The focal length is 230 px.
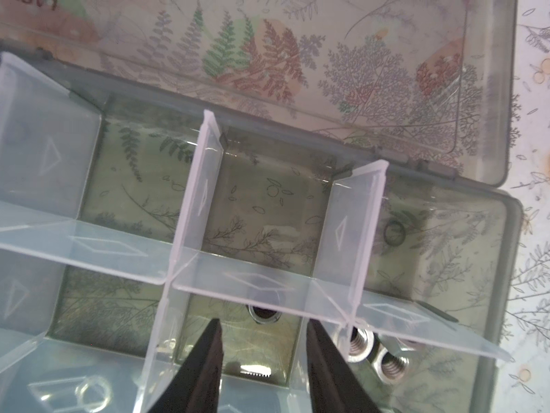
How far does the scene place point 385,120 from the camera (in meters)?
0.16

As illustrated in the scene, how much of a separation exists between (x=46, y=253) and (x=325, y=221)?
0.442 ft

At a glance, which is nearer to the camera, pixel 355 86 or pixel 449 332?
pixel 449 332

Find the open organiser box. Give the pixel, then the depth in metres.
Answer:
[513,250], 0.114 metres

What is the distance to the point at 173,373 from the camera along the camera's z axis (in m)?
0.13

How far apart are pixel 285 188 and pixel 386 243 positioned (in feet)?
0.25

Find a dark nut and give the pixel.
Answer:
(262, 312)

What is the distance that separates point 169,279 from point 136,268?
1.7cm

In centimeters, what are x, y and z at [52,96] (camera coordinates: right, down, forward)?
(-9.9, -4.5, 9.7)

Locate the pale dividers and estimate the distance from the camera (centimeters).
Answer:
(195,200), 9.3 centimeters

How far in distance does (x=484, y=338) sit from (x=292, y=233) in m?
0.10

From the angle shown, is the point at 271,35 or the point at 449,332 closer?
the point at 449,332

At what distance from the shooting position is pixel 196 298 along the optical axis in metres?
0.14

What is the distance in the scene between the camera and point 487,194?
0.389 feet

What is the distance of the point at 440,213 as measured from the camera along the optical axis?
15.9 centimetres

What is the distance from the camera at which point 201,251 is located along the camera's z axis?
141mm

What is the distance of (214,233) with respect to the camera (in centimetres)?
14.3

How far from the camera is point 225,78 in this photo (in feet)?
0.47

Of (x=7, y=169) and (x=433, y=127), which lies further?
(x=433, y=127)

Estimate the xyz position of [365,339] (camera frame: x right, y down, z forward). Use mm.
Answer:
(53, 73, 141)
